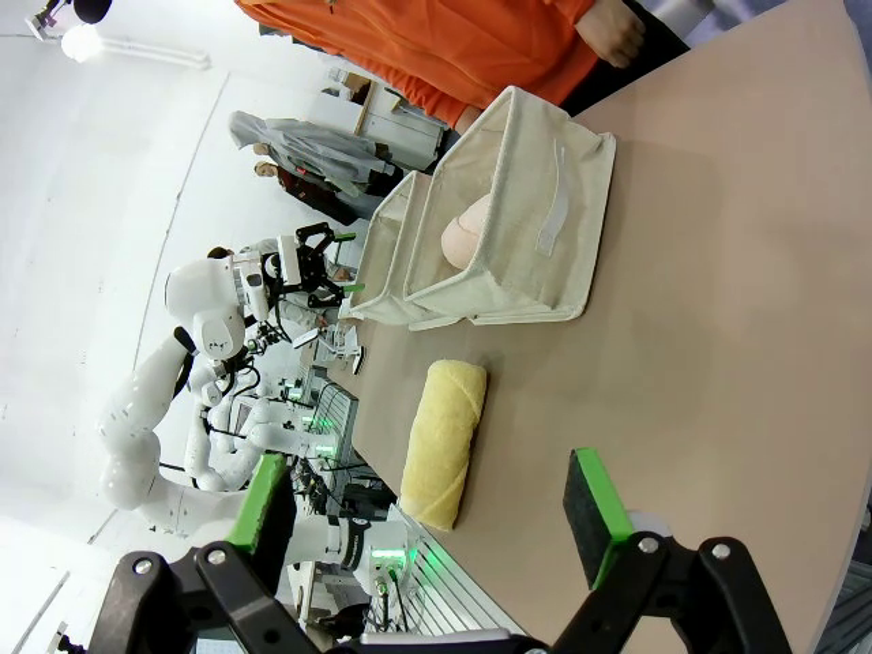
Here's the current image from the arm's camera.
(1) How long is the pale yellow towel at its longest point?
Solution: 211 mm
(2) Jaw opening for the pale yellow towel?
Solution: 80 mm
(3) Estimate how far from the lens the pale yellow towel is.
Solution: 606 mm
